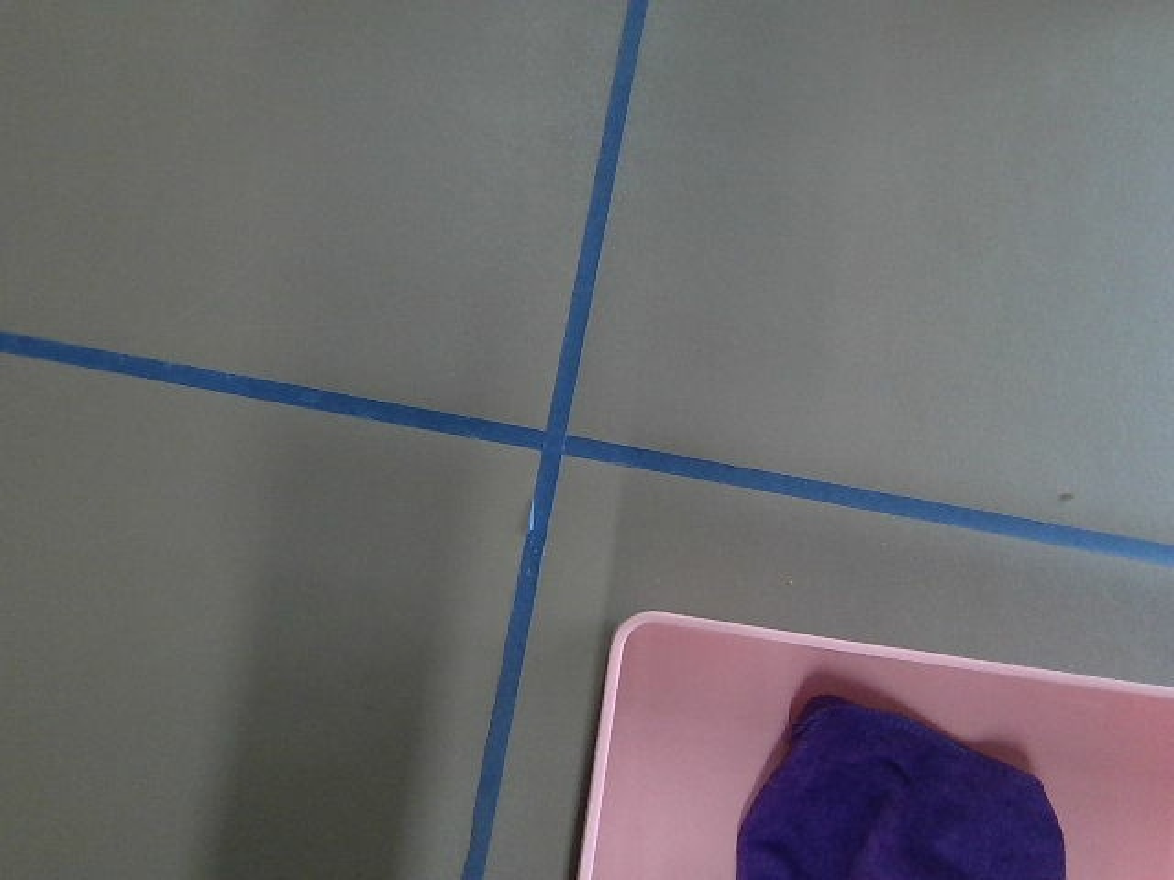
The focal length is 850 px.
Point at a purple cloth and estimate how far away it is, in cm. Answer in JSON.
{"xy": [874, 796], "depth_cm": 39.5}
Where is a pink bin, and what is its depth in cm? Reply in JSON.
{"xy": [703, 695], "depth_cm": 40.5}
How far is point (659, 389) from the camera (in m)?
0.424
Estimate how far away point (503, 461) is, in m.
0.415
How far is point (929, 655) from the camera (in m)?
0.415
